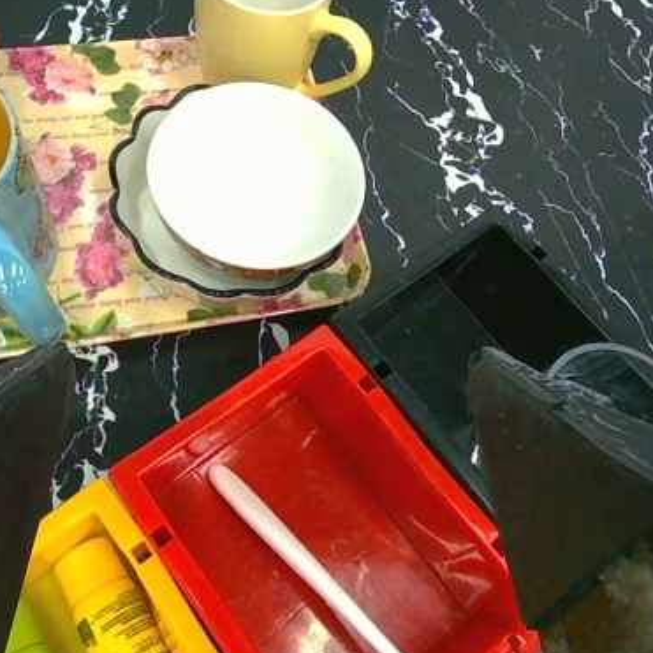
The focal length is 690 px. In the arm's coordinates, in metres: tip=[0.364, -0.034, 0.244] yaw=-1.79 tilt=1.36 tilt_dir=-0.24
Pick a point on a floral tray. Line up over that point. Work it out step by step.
Floral tray: pixel (74, 97)
Spot straight below the gripper: (215, 525)
Offset right in the image ≈ -0.107 m
Offset up in the image ≈ 0.266 m
Image right, in the arm's axes = (cos(yaw), sin(yaw)) = (cos(-1.79), sin(-1.79)) = (-0.217, -0.976)
Image up, in the arm's axes = (-sin(yaw), cos(yaw)) = (0.976, -0.217)
Move = offset right · image right + offset up · image up = -0.107 · (-0.217, -0.976) + 0.266 · (0.976, -0.217) = (0.283, 0.047) m
New position = tip + move = (0.364, -0.034) + (0.283, 0.047) = (0.647, 0.013) m
Distance to move = √(0.283² + 0.047²) = 0.287 m
Lined up before the move (within 0.02 m)? 0.287 ≥ 0.02, so no
